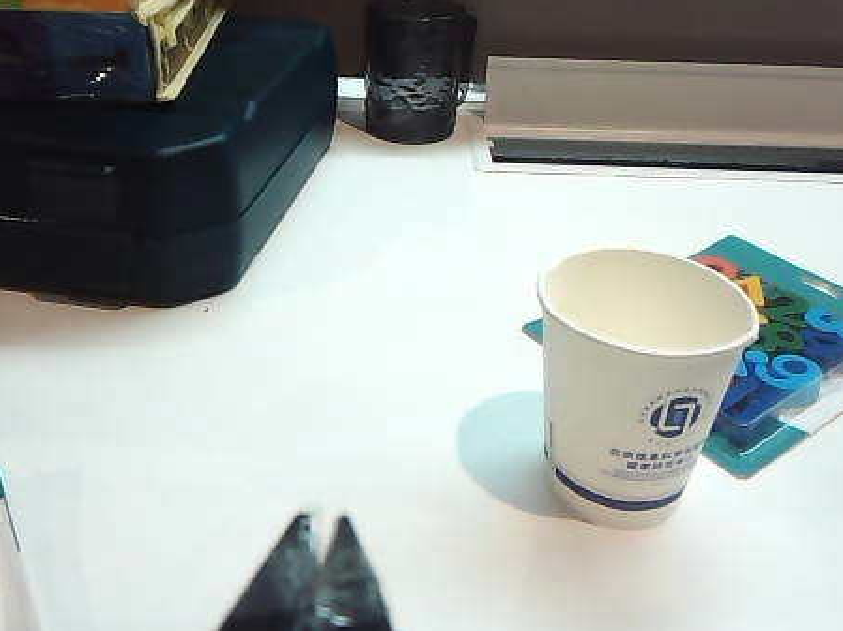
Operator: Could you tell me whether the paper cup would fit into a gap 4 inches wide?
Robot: Yes
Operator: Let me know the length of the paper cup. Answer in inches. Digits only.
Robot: 4.0
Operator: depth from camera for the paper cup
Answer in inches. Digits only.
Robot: 11.0
